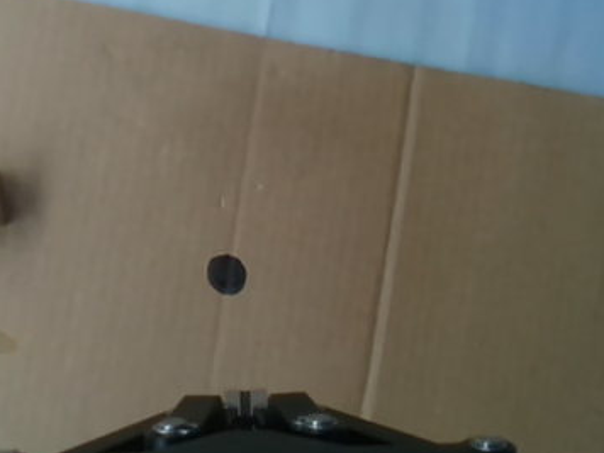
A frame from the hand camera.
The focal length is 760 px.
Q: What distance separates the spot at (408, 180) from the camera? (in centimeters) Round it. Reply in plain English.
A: The spot at (408, 180) lies at roughly 44 cm from the camera.
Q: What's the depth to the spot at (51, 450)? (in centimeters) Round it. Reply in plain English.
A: The estimated depth of the spot at (51, 450) from the camera is 41 cm.
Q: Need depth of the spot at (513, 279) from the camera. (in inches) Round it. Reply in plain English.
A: The range from the camera to the spot at (513, 279) is 18 in.
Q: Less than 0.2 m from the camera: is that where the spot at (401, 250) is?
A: No
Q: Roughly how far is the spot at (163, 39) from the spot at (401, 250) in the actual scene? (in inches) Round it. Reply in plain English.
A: The spot at (163, 39) and the spot at (401, 250) are 7 in apart.
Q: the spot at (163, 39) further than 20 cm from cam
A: Yes
